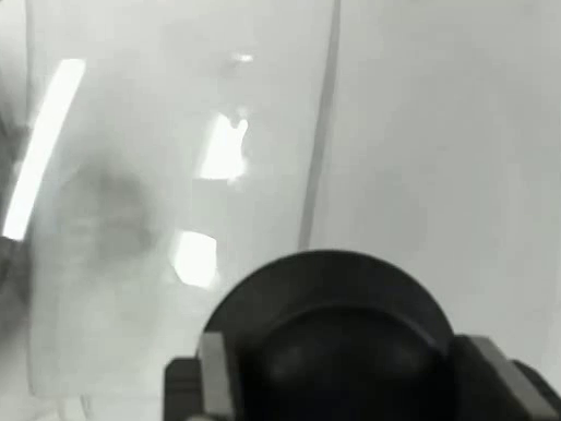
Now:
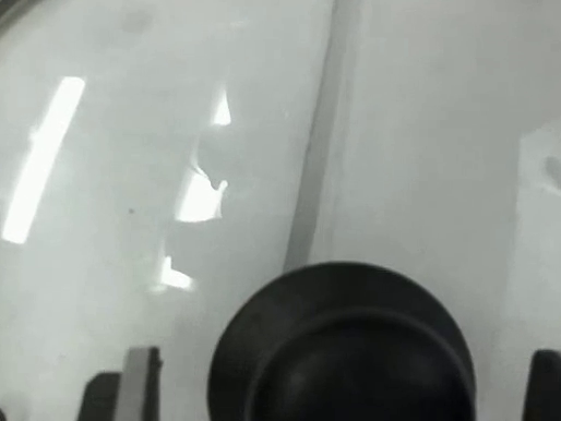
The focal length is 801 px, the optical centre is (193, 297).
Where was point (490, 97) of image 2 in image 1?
[409, 101]
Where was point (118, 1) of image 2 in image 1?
[221, 63]
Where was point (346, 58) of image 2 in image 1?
[337, 85]
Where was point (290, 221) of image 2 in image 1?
[311, 169]
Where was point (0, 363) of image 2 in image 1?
[168, 248]
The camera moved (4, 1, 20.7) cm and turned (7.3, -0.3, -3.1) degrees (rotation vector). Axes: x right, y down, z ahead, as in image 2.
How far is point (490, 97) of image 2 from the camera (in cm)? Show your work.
In image 1: (409, 101)
Lens distortion: small
Corrected for the turn = (409, 101) rotated by (-7.3, 0.3, 3.1) degrees = (416, 218)
Disparity in y = 218 - 97 = 121 px
Pixels from centre = 218 - 297 = -79 px
Depth = (focal length * move down - pixels from centre * move ahead) / disparity = (801 * 1 - (-79) * 20.7) / 121 = (801 - (-1635.3)) / 121 = 2436.3 / 121 = 20.1 cm
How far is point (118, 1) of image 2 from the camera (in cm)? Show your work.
In image 1: (221, 63)
Lens distortion: small
Corrected for the turn = (221, 63) rotated by (-7.3, 0.3, 3.1) degrees = (234, 172)
Disparity in y = 172 - 1 = 171 px
Pixels from centre = 172 - 297 = -125 px
Depth = (focal length * move down - pixels from centre * move ahead) / disparity = (801 * 1 - (-125) * 20.7) / 171 = (801 - (-2587.5)) / 171 = 3388.5 / 171 = 19.8 cm
